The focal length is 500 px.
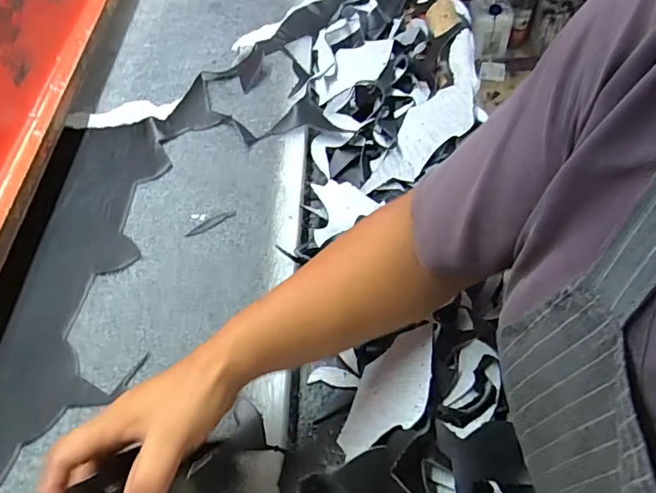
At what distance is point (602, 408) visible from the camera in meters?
0.25

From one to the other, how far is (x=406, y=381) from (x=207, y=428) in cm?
18.3

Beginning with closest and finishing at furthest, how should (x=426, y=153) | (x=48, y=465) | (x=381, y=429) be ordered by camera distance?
(x=48, y=465) < (x=381, y=429) < (x=426, y=153)

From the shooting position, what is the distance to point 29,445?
0.45m

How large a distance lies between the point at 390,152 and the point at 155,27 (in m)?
0.47

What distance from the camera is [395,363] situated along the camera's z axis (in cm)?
46.6

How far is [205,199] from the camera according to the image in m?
0.60

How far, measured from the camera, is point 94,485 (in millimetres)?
360

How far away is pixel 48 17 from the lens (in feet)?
2.29

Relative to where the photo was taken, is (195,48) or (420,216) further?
(195,48)

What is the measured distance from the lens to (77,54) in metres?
0.67

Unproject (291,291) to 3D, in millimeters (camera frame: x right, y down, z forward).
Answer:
(-28, 35, 385)

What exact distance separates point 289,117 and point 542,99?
0.43 metres

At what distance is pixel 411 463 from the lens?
401 mm

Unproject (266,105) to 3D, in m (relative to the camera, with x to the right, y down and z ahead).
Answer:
(-0.084, -0.193, 0.690)

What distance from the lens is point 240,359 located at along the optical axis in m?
0.35

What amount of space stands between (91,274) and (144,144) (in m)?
0.20

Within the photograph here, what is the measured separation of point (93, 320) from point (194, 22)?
53.1cm

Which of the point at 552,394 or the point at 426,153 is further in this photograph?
the point at 426,153

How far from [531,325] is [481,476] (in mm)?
169

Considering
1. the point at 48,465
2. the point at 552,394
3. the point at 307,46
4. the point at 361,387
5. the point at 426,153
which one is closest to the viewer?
the point at 552,394

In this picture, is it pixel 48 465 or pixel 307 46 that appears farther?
pixel 307 46

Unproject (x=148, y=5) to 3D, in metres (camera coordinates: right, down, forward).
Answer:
(-0.304, -0.408, 0.855)
